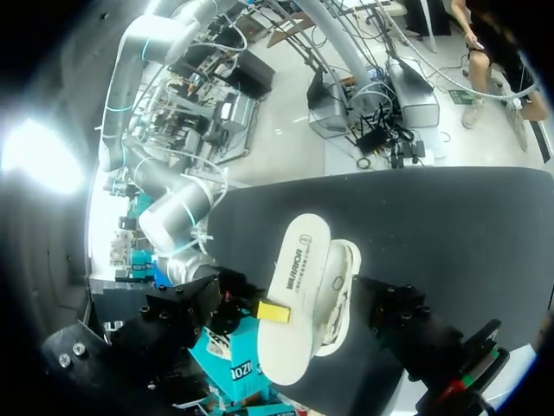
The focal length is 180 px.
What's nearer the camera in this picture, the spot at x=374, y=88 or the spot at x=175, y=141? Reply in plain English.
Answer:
the spot at x=374, y=88
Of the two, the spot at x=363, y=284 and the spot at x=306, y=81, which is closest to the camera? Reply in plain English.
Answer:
The spot at x=363, y=284 is the nearer one.
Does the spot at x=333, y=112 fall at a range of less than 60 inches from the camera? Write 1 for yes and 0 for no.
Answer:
1
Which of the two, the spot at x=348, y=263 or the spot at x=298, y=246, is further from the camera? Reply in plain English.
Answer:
The spot at x=348, y=263 is further.
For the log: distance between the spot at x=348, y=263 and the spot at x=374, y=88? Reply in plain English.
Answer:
Around 36.6 inches.
